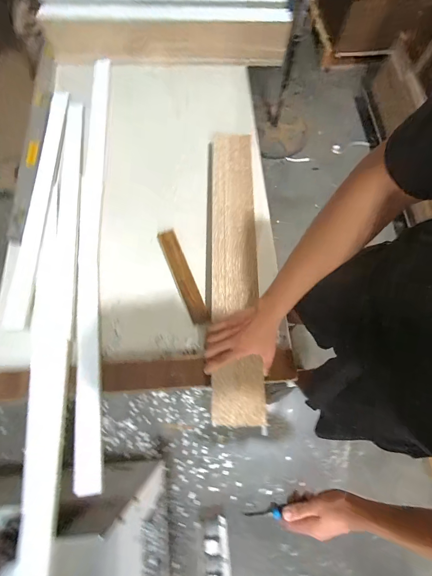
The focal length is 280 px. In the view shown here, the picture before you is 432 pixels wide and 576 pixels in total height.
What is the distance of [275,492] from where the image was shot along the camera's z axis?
48.04 inches

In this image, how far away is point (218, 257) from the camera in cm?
67.7

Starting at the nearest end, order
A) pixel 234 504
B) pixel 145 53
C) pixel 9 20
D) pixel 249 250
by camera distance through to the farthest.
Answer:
pixel 249 250
pixel 145 53
pixel 234 504
pixel 9 20

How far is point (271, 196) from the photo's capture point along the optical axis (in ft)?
5.790

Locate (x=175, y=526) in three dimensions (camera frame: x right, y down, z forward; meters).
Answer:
(-0.176, 1.040, 1.160)

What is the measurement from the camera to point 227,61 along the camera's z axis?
3.237ft

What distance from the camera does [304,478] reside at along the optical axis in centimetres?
121.9

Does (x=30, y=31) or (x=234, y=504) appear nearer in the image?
(x=234, y=504)

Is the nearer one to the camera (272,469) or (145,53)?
(145,53)

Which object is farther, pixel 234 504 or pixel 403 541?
pixel 234 504

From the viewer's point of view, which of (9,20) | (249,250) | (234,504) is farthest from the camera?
(9,20)

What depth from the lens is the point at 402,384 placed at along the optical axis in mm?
423

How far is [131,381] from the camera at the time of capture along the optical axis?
0.591 metres

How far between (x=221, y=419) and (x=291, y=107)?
205.7 centimetres

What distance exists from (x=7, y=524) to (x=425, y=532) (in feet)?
3.188

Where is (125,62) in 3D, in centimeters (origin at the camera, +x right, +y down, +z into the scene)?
(-29.9, -73.7, 95.5)

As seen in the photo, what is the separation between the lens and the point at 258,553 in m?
1.139

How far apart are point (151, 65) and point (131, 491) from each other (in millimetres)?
1493

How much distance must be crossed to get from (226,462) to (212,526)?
2.837ft

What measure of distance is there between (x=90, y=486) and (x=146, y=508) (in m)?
0.704

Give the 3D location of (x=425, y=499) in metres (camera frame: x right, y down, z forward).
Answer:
(0.860, 0.869, 1.112)

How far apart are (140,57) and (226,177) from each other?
57.1cm

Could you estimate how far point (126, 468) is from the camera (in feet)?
3.488
